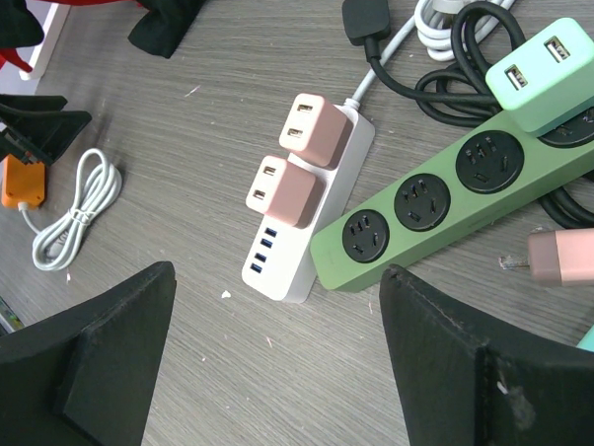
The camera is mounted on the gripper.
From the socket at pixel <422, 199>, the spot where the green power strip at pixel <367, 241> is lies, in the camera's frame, 0.029 m to the left, 0.026 m down and 0.023 m forward.
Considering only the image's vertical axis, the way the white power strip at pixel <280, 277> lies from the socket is down.
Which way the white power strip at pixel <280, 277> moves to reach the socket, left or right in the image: right.
